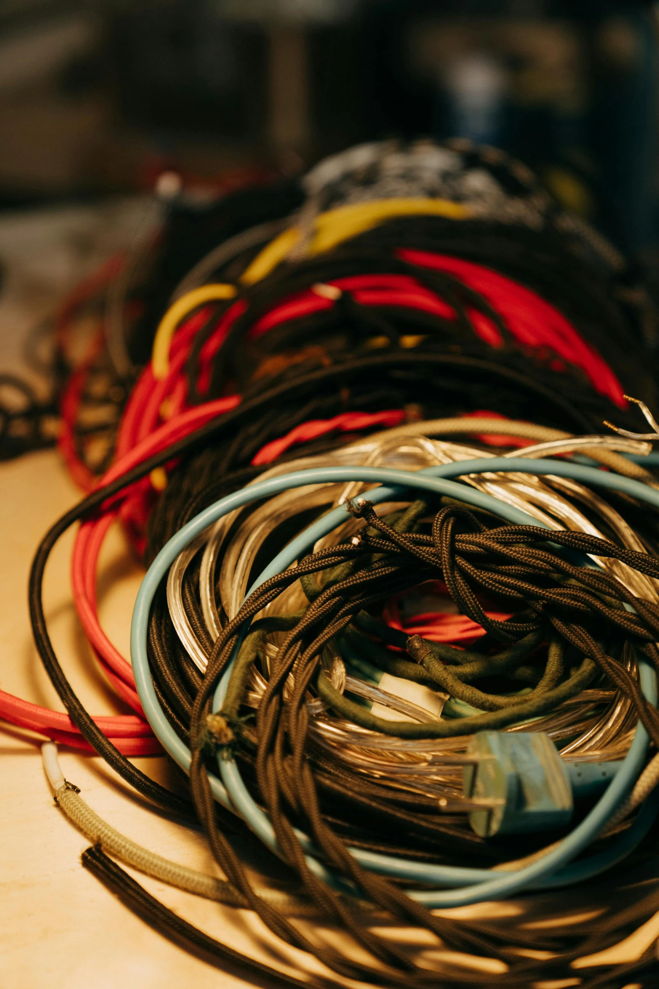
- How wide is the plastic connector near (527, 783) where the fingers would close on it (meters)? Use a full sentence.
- The physical width of the plastic connector near (527, 783) comes out to 0.037 m.
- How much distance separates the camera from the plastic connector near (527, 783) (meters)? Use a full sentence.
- Seen from the camera, the plastic connector near (527, 783) lies at a depth of 0.361 m.
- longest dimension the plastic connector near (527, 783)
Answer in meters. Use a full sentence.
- At its longest, the plastic connector near (527, 783) measures roughly 0.054 m.
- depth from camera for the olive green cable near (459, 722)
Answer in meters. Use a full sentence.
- The estimated depth of the olive green cable near (459, 722) from the camera is 0.395 m.
